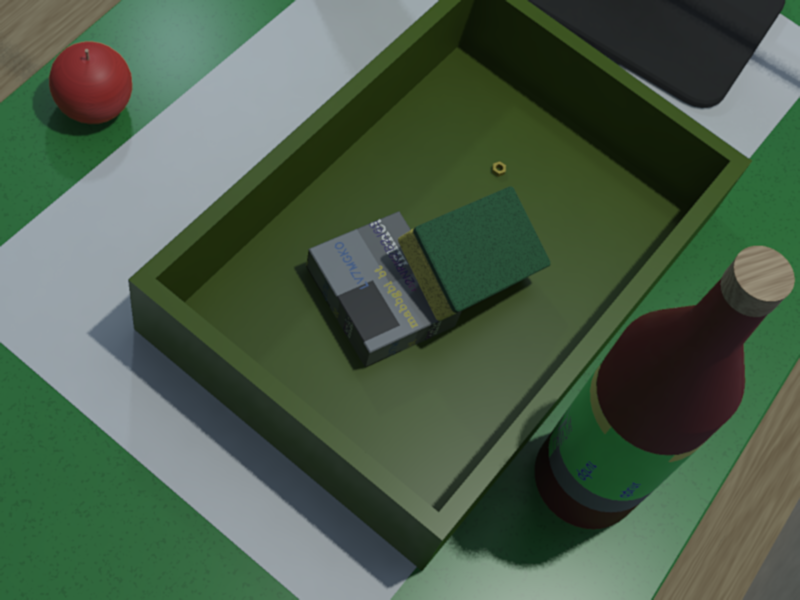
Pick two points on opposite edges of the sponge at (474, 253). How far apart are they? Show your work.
True size ≈ 6.5 cm
Endpoints: (453, 210), (494, 293)
Size in the image = √((494 − 453)² + (293 − 210)²) = 93 px
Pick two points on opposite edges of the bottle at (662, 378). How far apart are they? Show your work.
True size ≈ 7.3 cm
Endpoints: (620, 336), (715, 431)
Size in the image = √((715 − 620)² + (431 − 336)²) = 134 px
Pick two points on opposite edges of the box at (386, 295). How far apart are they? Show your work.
True size ≈ 9.4 cm
Endpoints: (350, 232), (415, 344)
Size in the image = √((415 − 350)² + (344 − 232)²) = 129 px
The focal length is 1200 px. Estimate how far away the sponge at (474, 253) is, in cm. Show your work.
Distance from the camera = focal length × true size / size in the image = 1200 × 6.5 / 93 = 83.9 cm
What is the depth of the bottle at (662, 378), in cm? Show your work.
Distance from the camera = focal length × true size / size in the image = 1200 × 7.3 / 134 = 65.4 cm
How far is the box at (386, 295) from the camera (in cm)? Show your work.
Distance from the camera = focal length × true size / size in the image = 1200 × 9.4 / 129 = 87.4 cm
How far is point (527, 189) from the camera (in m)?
0.94
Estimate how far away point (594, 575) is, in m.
0.81
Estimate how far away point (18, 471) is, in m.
0.78
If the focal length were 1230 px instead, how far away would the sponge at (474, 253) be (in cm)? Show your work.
Distance from the camera = focal length × true size / size in the image = 1230 × 6.5 / 93 = 86.0 cm
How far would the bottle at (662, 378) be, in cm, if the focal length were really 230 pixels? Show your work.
Distance from the camera = focal length × true size / size in the image = 230 × 7.3 / 134 = 12.5 cm
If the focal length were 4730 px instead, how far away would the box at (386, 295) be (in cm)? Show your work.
Distance from the camera = focal length × true size / size in the image = 4730 × 9.4 / 129 = 344.7 cm
